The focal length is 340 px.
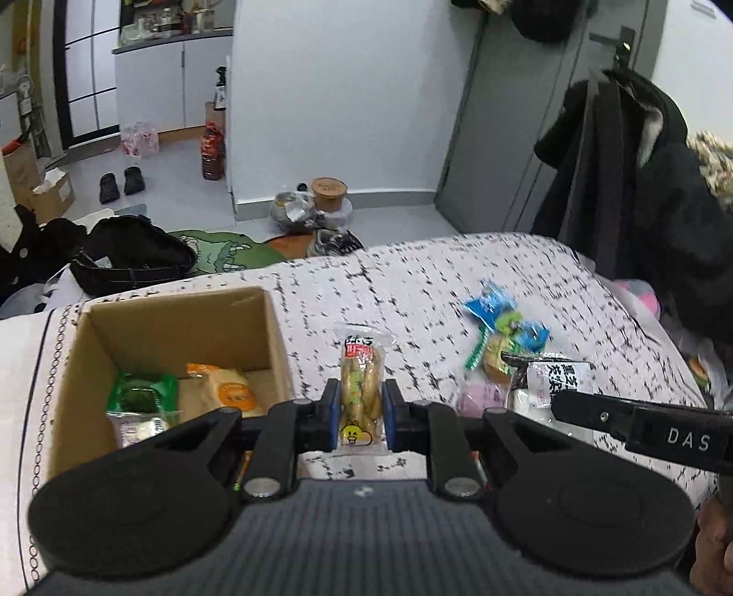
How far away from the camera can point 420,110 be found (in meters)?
1.227

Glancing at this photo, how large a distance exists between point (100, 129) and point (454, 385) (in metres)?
3.119

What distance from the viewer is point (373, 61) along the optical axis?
102.1 centimetres

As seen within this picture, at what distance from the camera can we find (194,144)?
5.951 feet

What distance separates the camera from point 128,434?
0.613 feet

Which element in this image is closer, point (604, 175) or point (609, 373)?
point (609, 373)

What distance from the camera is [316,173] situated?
4.281 feet

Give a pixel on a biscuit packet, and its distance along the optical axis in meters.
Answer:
[361, 380], 0.141 meters

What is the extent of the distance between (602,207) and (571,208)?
0.101 meters

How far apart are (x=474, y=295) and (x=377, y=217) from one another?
1102mm

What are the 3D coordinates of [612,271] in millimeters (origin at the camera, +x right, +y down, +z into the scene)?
(385, -53, 421)

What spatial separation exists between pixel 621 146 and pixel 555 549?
21.39 inches

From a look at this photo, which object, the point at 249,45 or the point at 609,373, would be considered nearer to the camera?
the point at 609,373

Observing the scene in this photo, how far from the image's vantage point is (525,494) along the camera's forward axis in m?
0.053

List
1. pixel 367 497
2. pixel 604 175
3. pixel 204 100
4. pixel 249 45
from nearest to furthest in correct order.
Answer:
pixel 367 497, pixel 604 175, pixel 249 45, pixel 204 100

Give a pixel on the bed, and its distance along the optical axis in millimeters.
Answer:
[390, 293], 386 millimeters

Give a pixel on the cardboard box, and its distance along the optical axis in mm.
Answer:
(269,330), 213 mm

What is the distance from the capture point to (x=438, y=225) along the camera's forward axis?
4.837ft

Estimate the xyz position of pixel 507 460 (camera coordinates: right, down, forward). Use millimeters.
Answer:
(34, 36, 69)

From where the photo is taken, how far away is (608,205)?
1.319 feet
